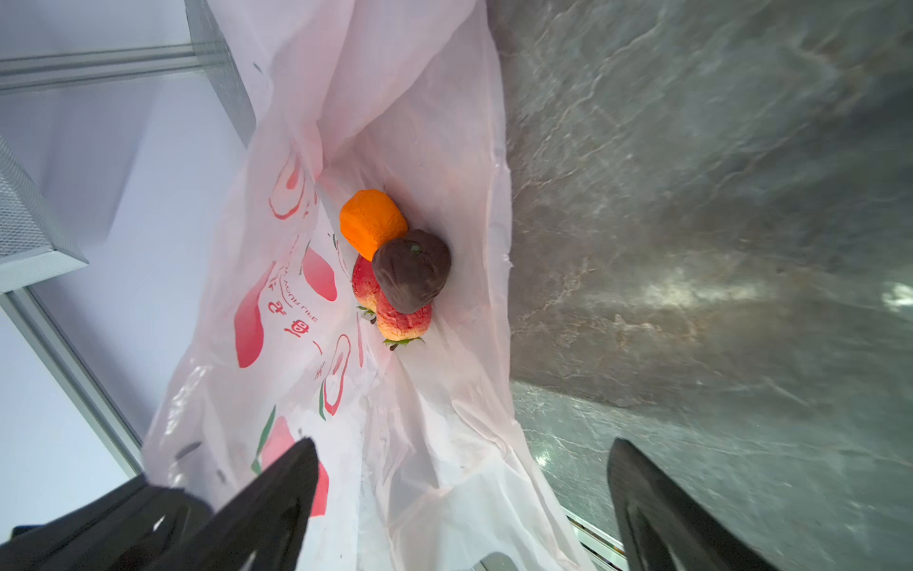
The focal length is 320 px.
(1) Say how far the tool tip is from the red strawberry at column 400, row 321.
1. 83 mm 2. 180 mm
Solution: 2.
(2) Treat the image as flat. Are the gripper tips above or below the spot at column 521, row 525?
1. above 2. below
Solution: 1.
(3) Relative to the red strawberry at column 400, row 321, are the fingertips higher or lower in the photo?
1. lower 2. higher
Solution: 1.
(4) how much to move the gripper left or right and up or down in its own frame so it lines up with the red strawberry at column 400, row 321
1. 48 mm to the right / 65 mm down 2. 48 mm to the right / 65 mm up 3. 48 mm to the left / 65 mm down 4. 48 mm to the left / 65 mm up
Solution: 3.
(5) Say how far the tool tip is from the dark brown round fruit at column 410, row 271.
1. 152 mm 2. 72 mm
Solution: 1.
